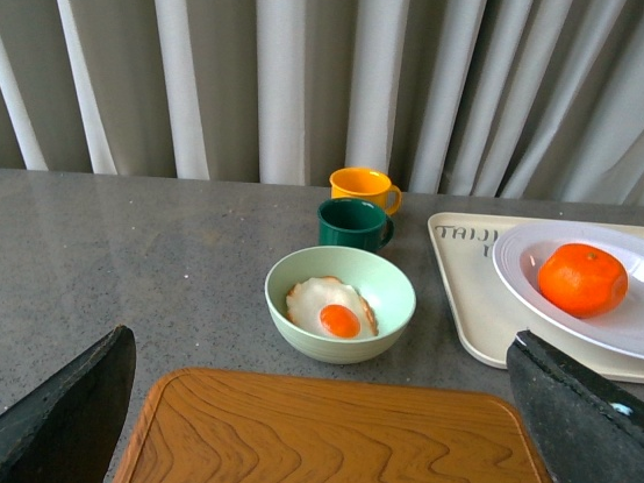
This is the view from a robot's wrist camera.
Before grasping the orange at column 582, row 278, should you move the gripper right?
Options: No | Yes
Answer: Yes
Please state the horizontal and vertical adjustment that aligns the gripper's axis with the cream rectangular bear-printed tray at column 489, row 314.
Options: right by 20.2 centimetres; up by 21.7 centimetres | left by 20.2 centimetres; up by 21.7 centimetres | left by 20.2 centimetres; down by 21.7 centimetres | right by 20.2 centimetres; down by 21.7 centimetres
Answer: right by 20.2 centimetres; down by 21.7 centimetres
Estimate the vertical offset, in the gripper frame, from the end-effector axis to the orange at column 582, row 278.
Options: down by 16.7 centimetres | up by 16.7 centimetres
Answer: down by 16.7 centimetres
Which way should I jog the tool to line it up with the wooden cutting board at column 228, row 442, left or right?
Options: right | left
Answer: left
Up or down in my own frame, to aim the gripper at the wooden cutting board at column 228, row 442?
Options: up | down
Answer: down
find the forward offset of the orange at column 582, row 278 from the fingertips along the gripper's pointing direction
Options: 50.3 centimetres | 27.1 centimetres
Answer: 27.1 centimetres
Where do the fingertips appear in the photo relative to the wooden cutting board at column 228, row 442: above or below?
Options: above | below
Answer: above
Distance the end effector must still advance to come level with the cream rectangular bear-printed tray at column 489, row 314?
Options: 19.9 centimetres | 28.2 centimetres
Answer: 28.2 centimetres
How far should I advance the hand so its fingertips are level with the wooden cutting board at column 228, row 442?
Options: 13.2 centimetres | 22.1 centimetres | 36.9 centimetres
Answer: 13.2 centimetres
